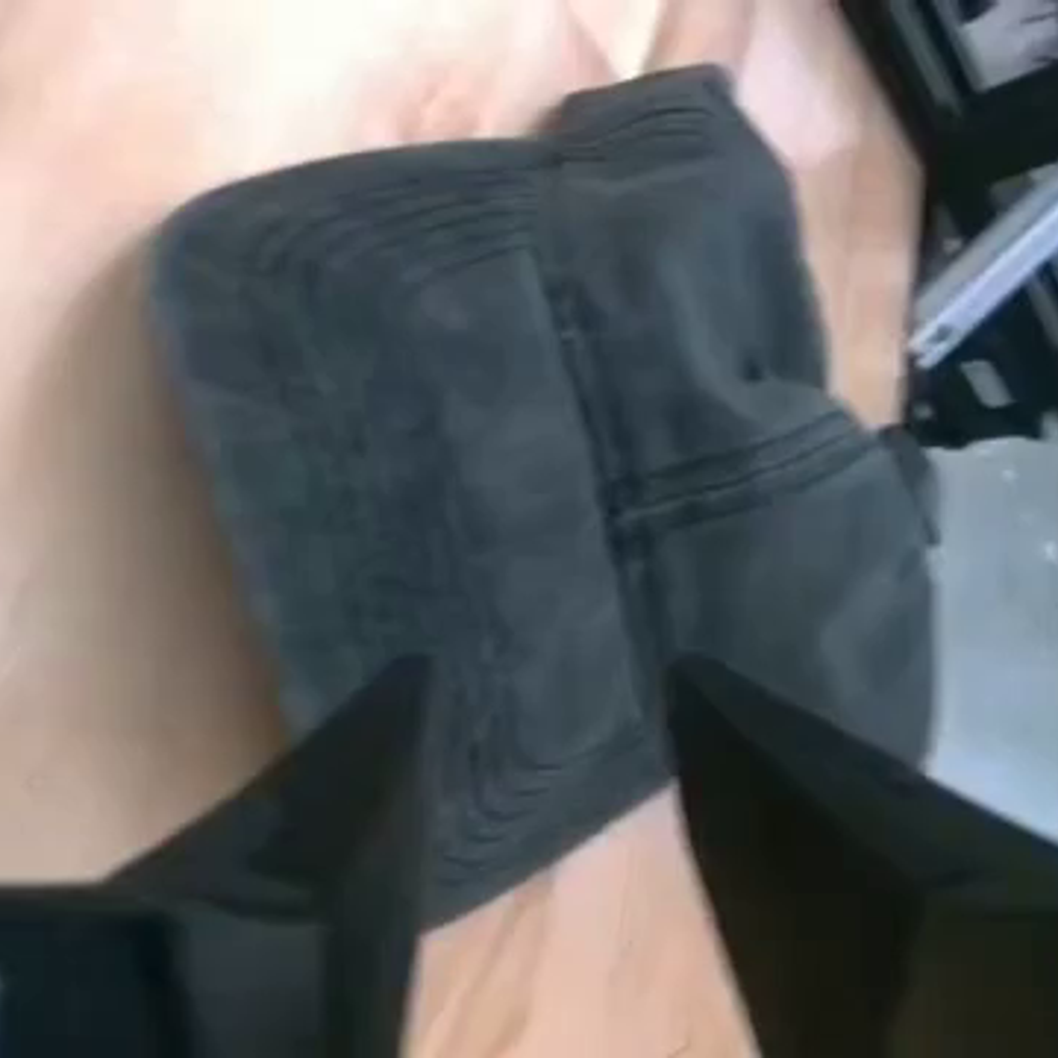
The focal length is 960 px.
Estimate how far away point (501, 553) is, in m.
0.158
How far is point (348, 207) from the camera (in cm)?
15.3
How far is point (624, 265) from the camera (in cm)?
17.4
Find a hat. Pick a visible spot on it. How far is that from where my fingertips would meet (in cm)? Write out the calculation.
Where the fingertips would meet: pixel (563, 705), depth ≈ 11.0 cm
Hat: pixel (556, 489), depth ≈ 16.5 cm
Forward = object depth - fingertip depth = 16.5 - 11.0 = 5.5 cm
Right of the fingertips ≈ 0.4 cm
Down from the fingertips ≈ -2.8 cm
Distance = sqrt(forward^2 + right^2 + down^2) = sqrt(5.5^2 + 0.4^2 + (-2.8)^2) = 6.2 cm
